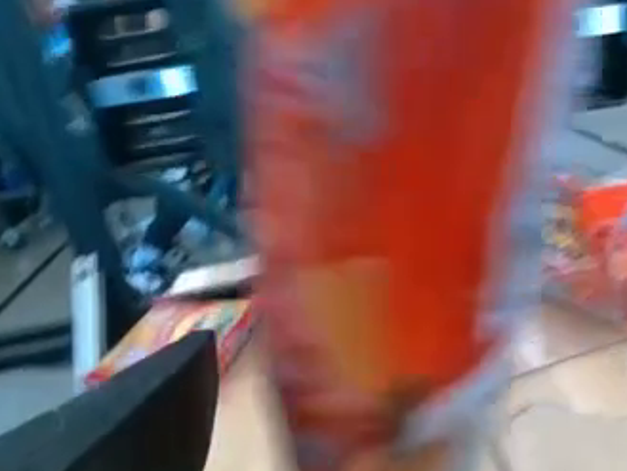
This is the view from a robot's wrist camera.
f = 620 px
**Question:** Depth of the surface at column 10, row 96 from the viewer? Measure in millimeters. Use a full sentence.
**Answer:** From where the picture was taken, the surface at column 10, row 96 is about 599 millimeters away.

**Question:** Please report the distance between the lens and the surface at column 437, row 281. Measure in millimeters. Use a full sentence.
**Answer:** In this image, the depth of the surface at column 437, row 281 is roughly 90 millimeters.

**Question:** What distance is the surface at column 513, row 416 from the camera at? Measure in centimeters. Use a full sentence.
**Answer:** The surface at column 513, row 416 appears at a camera distance of 42.3 centimeters.

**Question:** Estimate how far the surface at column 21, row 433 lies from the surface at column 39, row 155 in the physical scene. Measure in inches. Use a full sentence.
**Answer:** Going straight from the surface at column 39, row 155 to the surface at column 21, row 433 covers 23.4 inches.

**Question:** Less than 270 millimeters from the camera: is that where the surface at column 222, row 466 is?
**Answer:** no

